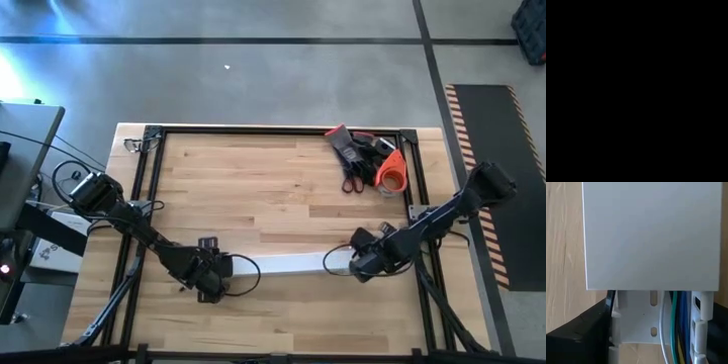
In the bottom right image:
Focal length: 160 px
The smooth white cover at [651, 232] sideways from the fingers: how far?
Left 0.2 inches
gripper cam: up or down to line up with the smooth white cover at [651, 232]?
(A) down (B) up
(B) up
